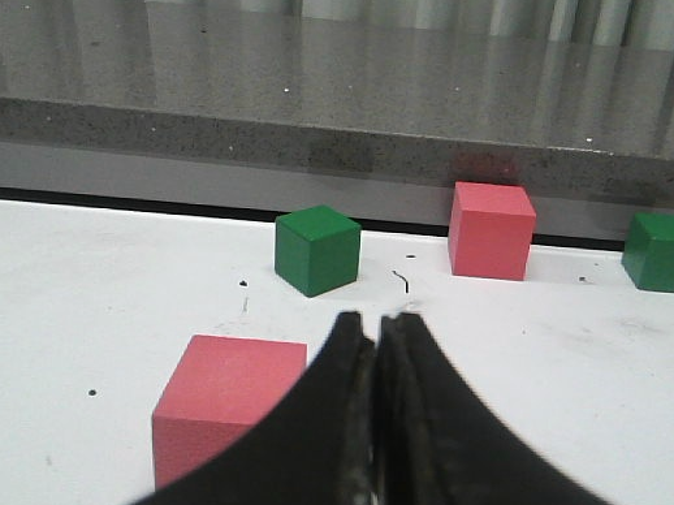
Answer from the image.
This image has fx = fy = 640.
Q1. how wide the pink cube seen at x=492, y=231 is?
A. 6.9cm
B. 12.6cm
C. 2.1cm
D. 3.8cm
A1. A

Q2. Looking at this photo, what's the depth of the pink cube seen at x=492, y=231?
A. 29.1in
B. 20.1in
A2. B

